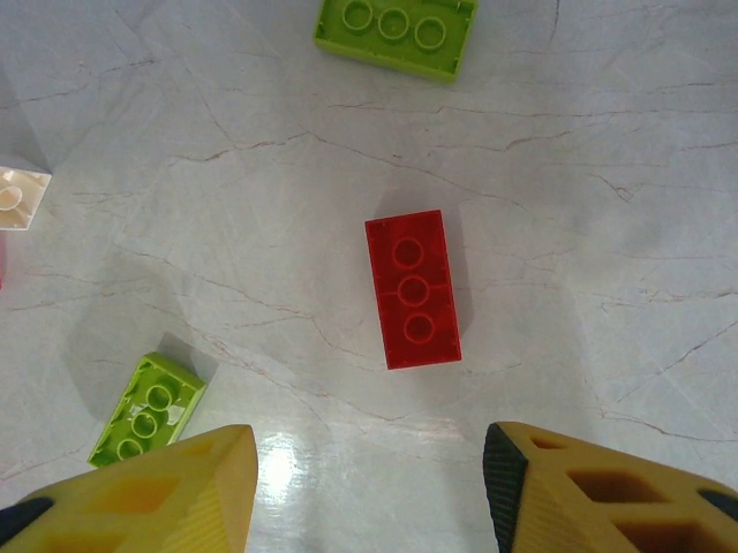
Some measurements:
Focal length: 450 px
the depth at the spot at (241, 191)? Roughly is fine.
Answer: approximately 0.21 meters
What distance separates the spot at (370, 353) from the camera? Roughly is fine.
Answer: approximately 0.22 meters
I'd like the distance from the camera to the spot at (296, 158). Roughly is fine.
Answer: approximately 0.21 meters
